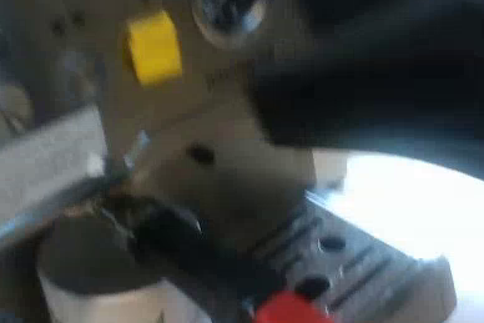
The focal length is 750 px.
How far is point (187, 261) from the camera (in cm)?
29.6
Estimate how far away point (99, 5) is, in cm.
25.3
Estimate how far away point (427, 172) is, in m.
0.682
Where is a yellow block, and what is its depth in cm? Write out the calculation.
Pixel: (152, 46)
Edge pixels: (143, 16), (164, 80)
Span in pixels = sqrt((164 - 143)**2 + (80 - 16)**2) = 67 px
True span ~ 2.4 cm
Depth = focal length * true span / span in pixels = 750 * 2.4 / 67 = 26.9 cm
